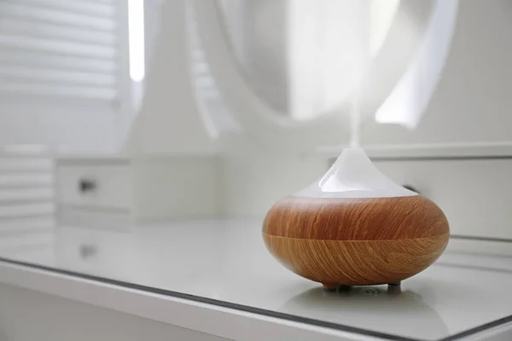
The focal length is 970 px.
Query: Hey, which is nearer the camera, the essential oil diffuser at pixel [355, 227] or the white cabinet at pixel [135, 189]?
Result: the essential oil diffuser
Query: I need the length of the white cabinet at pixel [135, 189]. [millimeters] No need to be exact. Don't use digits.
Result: two hundred sixty-seven millimetres
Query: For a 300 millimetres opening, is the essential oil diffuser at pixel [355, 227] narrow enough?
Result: yes
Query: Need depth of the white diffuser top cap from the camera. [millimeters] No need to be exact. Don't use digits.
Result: eight hundred eighty millimetres
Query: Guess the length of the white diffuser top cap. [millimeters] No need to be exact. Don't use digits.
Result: one hundred twelve millimetres
